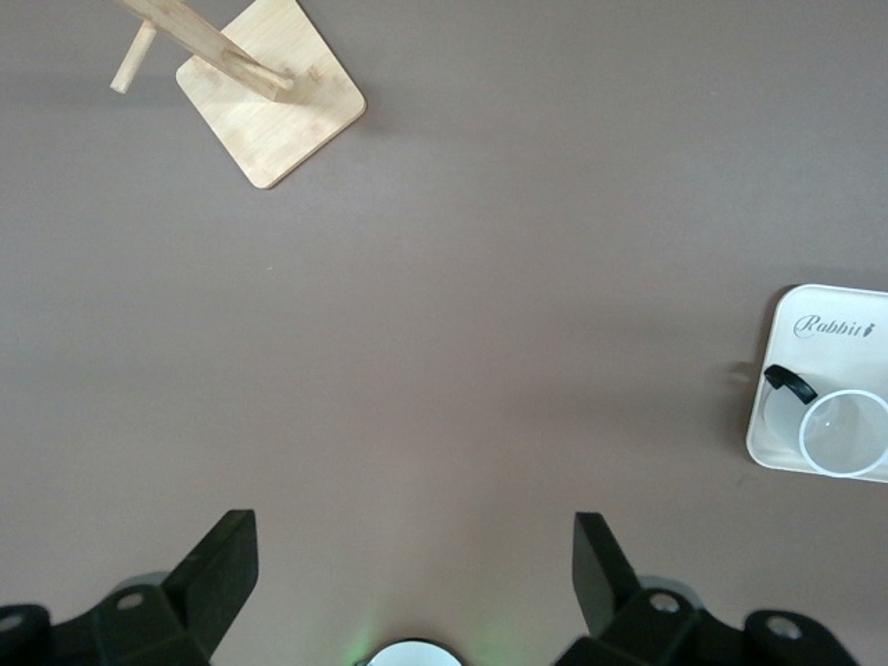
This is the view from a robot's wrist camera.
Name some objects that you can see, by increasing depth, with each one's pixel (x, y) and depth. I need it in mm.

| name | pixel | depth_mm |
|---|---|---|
| wooden mug rack | [267, 83] | 525 |
| white tray | [841, 335] | 612 |
| white mug | [842, 432] | 616 |

